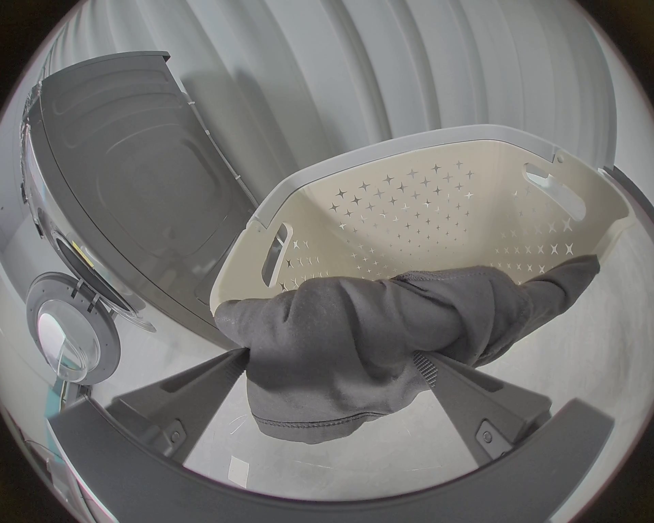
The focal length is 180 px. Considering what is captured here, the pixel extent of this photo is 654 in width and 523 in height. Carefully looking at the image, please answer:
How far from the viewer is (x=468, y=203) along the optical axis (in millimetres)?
262

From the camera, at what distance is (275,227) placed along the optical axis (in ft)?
0.759

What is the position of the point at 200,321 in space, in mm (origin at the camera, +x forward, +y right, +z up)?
(275, -236, -112)

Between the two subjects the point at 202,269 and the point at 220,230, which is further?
the point at 220,230

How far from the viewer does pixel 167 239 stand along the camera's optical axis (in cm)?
24.2

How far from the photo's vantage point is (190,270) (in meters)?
0.279

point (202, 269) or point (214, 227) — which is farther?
point (214, 227)

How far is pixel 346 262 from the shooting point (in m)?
0.392

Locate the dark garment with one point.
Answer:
(355, 328)

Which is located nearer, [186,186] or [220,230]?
[186,186]

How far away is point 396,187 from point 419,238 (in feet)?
0.399

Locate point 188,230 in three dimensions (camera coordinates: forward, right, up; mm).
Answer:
(287, -273, 60)

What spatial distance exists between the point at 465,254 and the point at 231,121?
779mm

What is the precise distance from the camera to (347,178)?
0.899 ft

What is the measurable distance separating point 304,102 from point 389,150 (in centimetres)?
42.7

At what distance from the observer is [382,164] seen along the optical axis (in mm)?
252

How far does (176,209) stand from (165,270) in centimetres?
12.1

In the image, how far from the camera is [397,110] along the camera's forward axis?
1.391 feet
